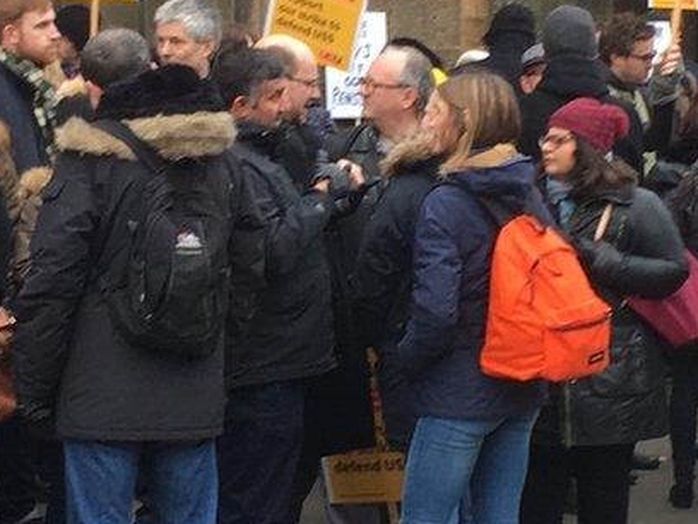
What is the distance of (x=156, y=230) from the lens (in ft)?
19.5

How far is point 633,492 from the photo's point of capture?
32.5ft

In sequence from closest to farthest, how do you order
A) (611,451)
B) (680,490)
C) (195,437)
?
(195,437) → (611,451) → (680,490)

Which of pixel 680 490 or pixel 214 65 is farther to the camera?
pixel 680 490

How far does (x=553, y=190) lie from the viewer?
24.3 feet

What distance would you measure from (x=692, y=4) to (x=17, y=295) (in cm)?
626

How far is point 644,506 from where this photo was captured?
31.6 ft

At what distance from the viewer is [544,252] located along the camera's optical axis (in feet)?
21.1

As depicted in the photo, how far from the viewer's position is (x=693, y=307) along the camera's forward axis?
761 cm

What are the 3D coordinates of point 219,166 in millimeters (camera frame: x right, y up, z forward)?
(-359, 264, 6260)

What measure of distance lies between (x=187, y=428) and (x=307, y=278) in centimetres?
86

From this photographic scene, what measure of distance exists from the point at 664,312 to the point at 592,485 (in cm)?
62

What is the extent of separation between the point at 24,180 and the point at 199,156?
3.64ft

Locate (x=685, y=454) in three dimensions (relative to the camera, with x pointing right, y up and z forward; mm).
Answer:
(1412, -807, 9511)

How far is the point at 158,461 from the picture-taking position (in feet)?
20.2

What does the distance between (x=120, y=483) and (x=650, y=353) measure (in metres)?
2.15

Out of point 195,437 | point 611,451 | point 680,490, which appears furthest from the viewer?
point 680,490

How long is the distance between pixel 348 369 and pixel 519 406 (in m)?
1.05

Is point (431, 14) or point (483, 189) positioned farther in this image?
point (431, 14)

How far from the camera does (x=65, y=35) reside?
953cm

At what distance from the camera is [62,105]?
7.90 metres

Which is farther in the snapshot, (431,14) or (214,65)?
(431,14)

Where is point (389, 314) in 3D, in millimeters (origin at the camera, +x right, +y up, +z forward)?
(120, -156, 6748)
